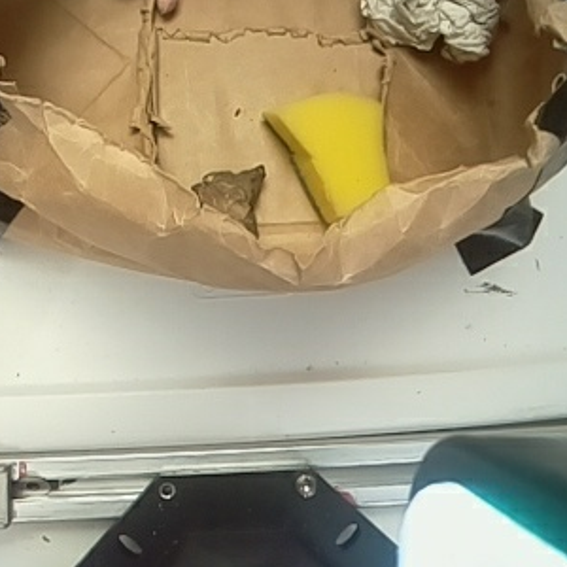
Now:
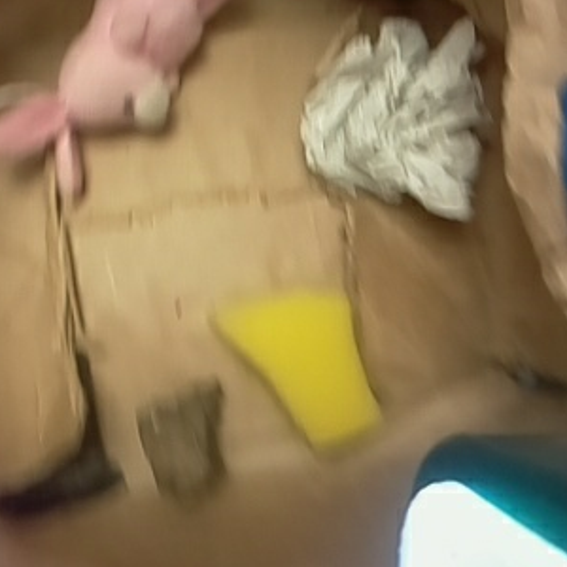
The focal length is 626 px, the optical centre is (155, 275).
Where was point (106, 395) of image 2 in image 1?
[169, 167]
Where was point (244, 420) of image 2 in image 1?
[279, 209]
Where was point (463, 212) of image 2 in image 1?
[481, 47]
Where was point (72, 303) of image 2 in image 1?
[153, 93]
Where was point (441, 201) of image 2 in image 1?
[464, 37]
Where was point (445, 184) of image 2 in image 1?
[469, 25]
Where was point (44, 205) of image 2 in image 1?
[142, 13]
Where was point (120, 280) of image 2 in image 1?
[193, 84]
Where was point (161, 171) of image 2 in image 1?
[240, 5]
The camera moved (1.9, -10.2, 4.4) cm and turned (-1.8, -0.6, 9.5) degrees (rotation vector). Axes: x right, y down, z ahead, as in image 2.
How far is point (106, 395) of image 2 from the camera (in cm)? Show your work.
Match in image 1: (169, 167)
Lens distortion: small
Without the rotation = (169, 167) rotated by (1.8, 0.6, -9.5) degrees = (156, 145)
Parallax in y = 145 - 395 = -250 px
Pixels from centre = 145 - 275 = -130 px
Depth = (focal length * move down - pixels from centre * move ahead) / parallax = (626 * (-10.2) - (-130) * 4.4) / (-250) = (-6385.2 - (-572)) / (-250) = -5813.2 / (-250) = 23.3 cm
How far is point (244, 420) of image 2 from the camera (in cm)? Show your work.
Match in image 1: (279, 209)
Lens distortion: small
Without the rotation = (279, 209) rotated by (1.8, 0.6, -9.5) degrees = (272, 169)
Parallax in y = 169 - 420 = -251 px
Pixels from centre = 169 - 275 = -106 px
Depth = (focal length * move down - pixels from centre * move ahead) / parallax = (626 * (-10.2) - (-106) * 4.4) / (-251) = (-6385.2 - (-466.4)) / (-251) = -5918.8 / (-251) = 23.6 cm
